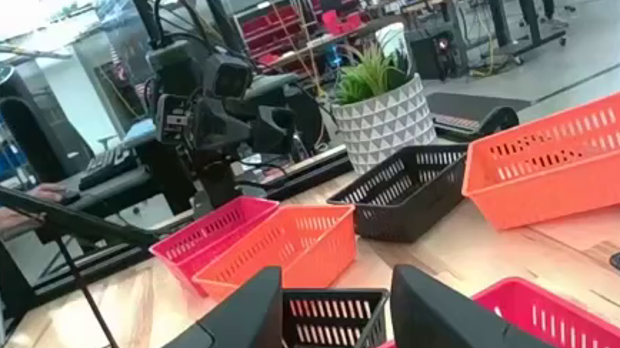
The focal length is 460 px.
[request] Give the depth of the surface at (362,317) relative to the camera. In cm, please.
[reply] Approximately 34.7 centimeters.
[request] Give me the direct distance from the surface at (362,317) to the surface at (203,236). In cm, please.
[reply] Just about 35.9 centimeters.
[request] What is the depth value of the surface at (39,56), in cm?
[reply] Its depth is about 374.9 centimeters.
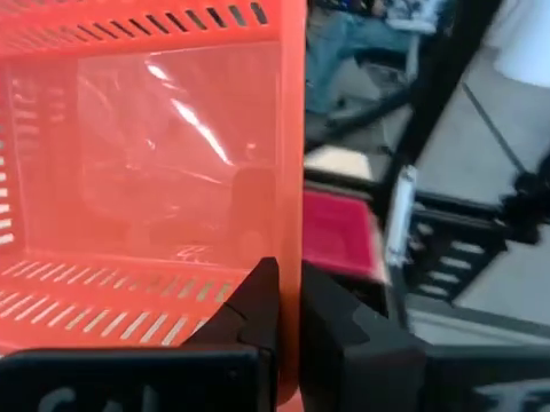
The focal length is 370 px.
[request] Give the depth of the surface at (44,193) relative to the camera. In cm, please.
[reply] Approximately 21.4 centimeters.
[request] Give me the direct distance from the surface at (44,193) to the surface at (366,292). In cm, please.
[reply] Just about 31.6 centimeters.
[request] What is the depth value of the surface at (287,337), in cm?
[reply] Its depth is about 8.4 centimeters.
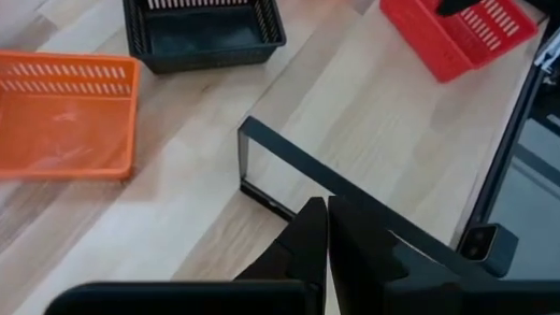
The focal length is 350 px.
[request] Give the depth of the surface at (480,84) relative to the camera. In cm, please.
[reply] Approximately 40.8 centimeters.
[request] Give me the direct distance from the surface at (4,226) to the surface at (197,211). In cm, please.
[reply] Just about 16.8 centimeters.
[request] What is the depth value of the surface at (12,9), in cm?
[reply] Its depth is about 39.0 centimeters.
